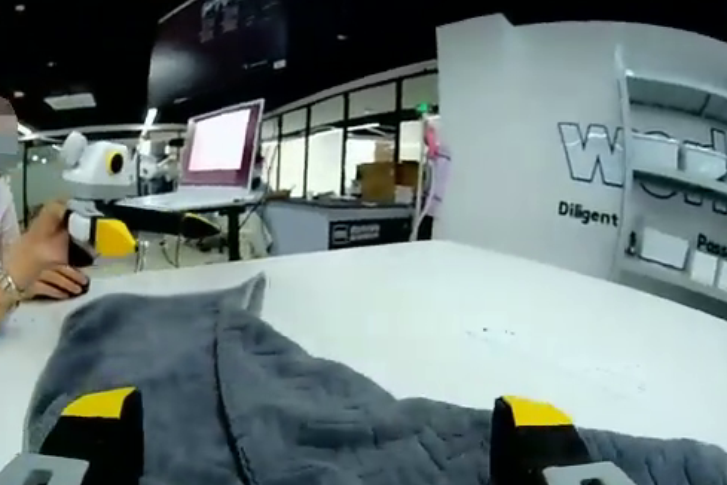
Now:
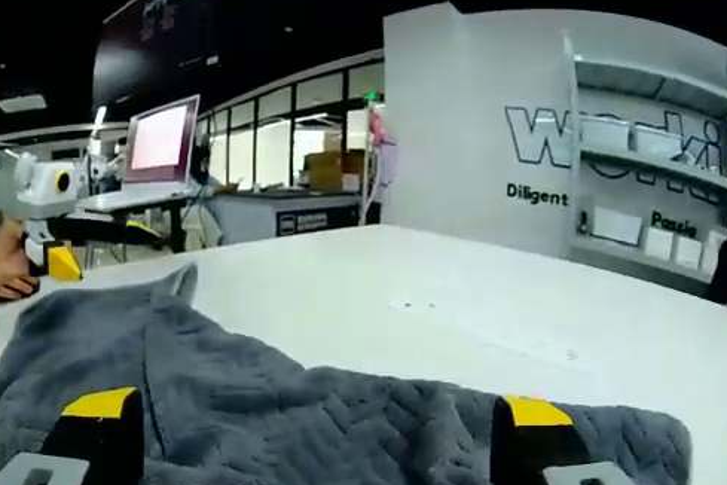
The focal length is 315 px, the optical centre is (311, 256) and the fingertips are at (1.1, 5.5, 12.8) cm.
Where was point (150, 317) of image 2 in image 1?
[223, 333]
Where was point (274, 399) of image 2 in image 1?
[368, 434]
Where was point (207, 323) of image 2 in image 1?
[287, 344]
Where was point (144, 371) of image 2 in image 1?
[220, 396]
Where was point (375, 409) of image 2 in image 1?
[472, 444]
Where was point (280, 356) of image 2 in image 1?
[371, 385]
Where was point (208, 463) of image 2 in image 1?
out of view
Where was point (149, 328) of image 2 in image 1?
[221, 345]
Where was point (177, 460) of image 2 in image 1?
out of view
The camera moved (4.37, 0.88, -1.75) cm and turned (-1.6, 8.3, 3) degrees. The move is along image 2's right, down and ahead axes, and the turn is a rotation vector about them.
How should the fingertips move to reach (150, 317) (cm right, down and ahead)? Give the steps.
In image 1: (223, 333)
Lens distortion: too large to triangulate
Depth ≈ 29.2 cm
Right of the camera ≈ -16.6 cm
Down from the camera ≈ 6.4 cm
Offset = (right, down, depth) - fingertips = (-16.6, 6.4, 29.2) - (1.1, 5.5, 12.8) = (-17.7, 0.9, 16.4) cm
Between the fingers? no
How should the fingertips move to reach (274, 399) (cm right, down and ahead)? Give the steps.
In image 1: (368, 434)
Lens distortion: too large to triangulate
Depth ≈ 20.7 cm
Right of the camera ≈ -2.6 cm
Down from the camera ≈ 10.2 cm
Offset = (right, down, depth) - fingertips = (-2.6, 10.2, 20.7) - (1.1, 5.5, 12.8) = (-3.7, 4.7, 7.9) cm
Between the fingers? no
